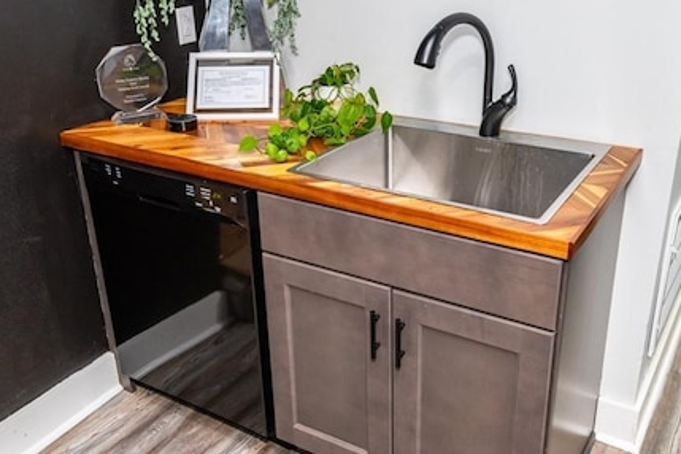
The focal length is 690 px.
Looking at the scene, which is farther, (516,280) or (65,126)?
(65,126)

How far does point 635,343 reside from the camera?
6.11 ft

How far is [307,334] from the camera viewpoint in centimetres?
173

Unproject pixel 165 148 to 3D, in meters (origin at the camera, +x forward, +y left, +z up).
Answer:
(1.79, 0.45, 0.20)

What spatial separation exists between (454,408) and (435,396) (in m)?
0.05

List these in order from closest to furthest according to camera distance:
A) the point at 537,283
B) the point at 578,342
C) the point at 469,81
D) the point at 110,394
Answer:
the point at 537,283 → the point at 578,342 → the point at 469,81 → the point at 110,394

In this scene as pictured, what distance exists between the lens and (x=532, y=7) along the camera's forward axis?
171 centimetres

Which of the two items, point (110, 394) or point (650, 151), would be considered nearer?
point (650, 151)

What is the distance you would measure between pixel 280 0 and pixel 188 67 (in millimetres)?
373

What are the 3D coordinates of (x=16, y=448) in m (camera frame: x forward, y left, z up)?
(2.00, 0.92, -0.63)

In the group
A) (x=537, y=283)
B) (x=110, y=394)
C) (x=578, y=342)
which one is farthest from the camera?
(x=110, y=394)

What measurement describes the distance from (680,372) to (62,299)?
2000 millimetres

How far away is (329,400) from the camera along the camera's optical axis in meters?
1.78

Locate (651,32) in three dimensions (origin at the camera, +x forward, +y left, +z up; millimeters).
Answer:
(1571, -728, 455)

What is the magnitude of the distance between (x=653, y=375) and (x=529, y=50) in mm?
1088

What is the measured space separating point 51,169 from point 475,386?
1277 millimetres

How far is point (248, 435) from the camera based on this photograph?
6.80 ft

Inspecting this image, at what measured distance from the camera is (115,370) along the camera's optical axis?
7.39 feet

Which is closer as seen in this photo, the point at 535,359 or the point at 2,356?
the point at 535,359

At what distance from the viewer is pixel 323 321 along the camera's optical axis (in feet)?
5.53

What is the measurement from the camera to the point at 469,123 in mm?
1920

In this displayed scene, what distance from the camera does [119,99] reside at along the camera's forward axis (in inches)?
79.9

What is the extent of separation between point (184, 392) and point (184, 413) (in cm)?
10
